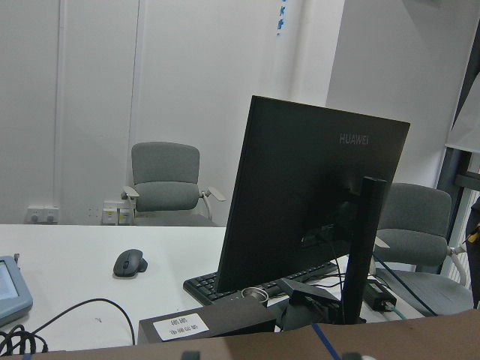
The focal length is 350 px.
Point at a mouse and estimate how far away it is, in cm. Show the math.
Pixel: (130, 262)
Endpoints: (113, 269), (142, 258)
Size in pixels = √((142 - 113)² + (269 - 258)²) = 31 px
True size ≈ 7.1 cm
Distance = focal length · true size / size in pixels = 350 · 7.1 / 31 = 80.2 cm
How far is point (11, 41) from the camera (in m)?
1.923
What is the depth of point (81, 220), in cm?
228.3
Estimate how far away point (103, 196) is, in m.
2.291
